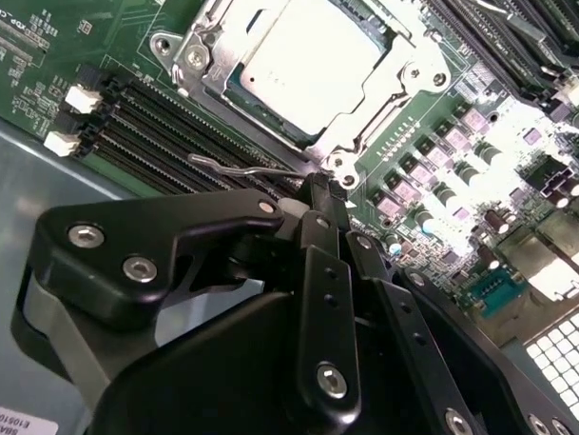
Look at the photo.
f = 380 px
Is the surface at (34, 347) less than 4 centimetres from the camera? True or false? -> false
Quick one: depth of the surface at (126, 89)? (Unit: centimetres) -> It's roughly 14.2 centimetres from the lens.
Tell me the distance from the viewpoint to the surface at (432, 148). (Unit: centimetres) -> Somewhere near 16.1 centimetres.
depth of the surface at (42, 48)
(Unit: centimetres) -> The depth is 13.9 centimetres.
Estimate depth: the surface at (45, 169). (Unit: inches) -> About 5.9 inches.
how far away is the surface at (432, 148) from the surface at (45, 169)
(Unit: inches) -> Approximately 6.3 inches.
